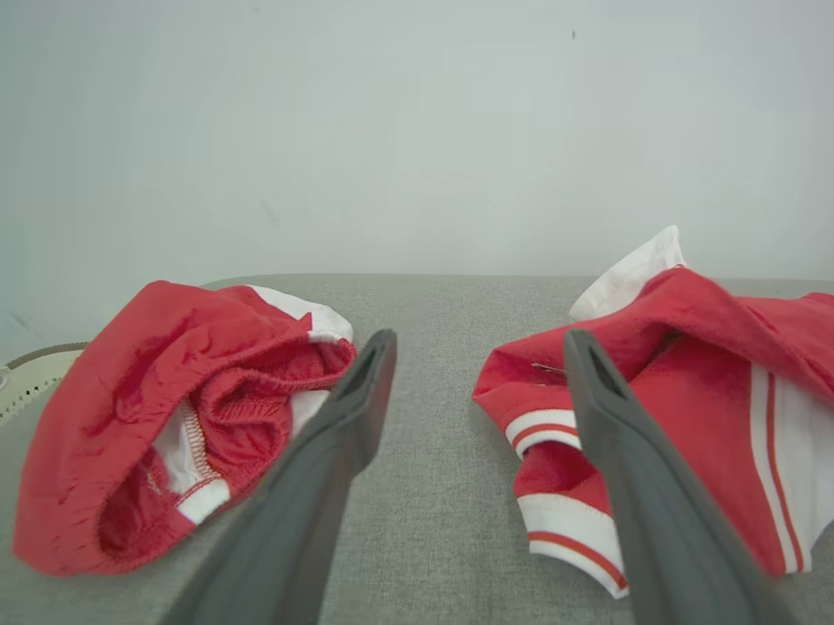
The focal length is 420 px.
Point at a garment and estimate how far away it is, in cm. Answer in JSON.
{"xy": [191, 389], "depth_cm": 19.5}
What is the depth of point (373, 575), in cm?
16.8
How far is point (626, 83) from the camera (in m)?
0.49
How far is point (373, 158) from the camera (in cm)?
52.3
